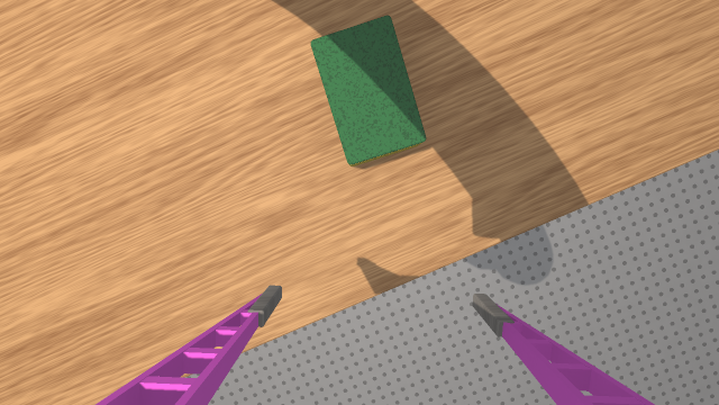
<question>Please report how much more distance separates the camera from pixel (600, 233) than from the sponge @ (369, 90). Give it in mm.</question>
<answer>It's 729 mm farther away.</answer>
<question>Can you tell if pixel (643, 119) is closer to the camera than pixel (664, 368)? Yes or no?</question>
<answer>yes</answer>
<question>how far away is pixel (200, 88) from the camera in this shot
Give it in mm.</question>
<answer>I'd say 284 mm.</answer>
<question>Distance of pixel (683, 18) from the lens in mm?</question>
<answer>Approximately 275 mm.</answer>
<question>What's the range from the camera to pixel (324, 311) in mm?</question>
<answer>Around 298 mm.</answer>
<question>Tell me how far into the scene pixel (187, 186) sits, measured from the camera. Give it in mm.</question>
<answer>Around 291 mm.</answer>
